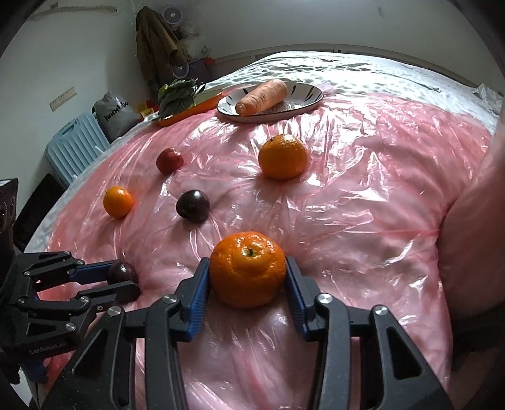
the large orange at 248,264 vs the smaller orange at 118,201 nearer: the large orange
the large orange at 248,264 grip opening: 4 centimetres
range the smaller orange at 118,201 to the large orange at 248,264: 18 centimetres
